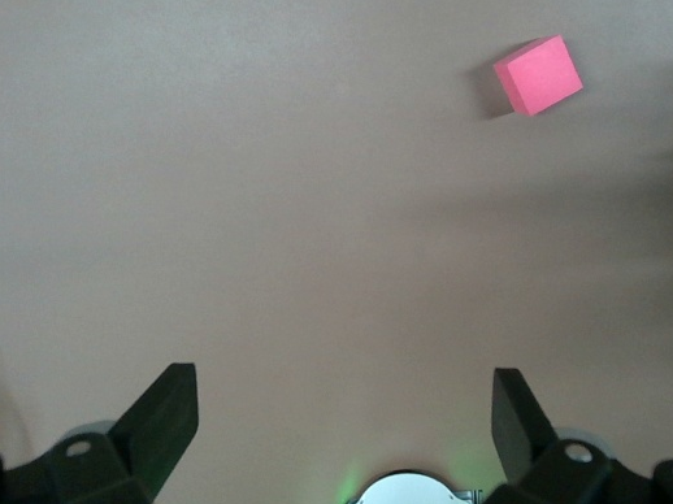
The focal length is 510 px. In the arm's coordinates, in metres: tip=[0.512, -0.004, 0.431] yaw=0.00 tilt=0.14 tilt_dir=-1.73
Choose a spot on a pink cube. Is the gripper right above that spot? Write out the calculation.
Pink cube: at (538, 75)
Where the gripper would land: (375, 175)
Error right in the picture ≈ 0.166 m
Error up in the picture ≈ 0.108 m
Picture right, in the arm's axes = (cos(yaw), sin(yaw)) = (cos(0.00), sin(0.00)) = (1.000, 0.000)
Picture up, in the arm's axes = (-sin(yaw), cos(yaw)) = (0.000, 1.000)
Move = error right × picture right + error up × picture up = 0.166 × (1.000, 0.000) + 0.108 × (0.000, 1.000) = (0.166, 0.108) m
New position = tip + move = (0.512, -0.004) + (0.166, 0.108) = (0.678, 0.104) m
Length of the move = √(0.166² + 0.108²) = 0.198 m
Lined up (within 0.02 m)? 0.198 ≥ 0.02, so no
